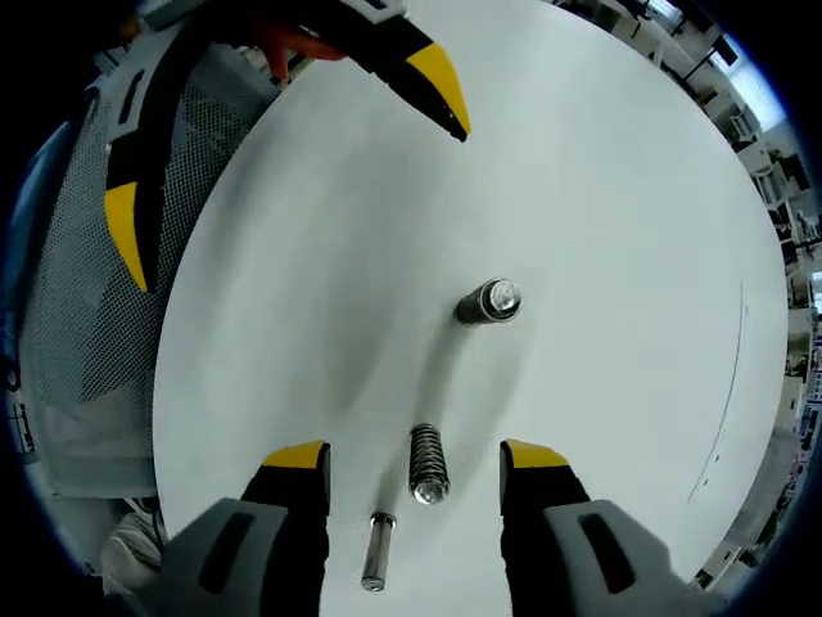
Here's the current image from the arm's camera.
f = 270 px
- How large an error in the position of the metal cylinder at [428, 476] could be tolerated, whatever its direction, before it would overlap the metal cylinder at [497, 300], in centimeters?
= 6
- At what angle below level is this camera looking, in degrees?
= 85
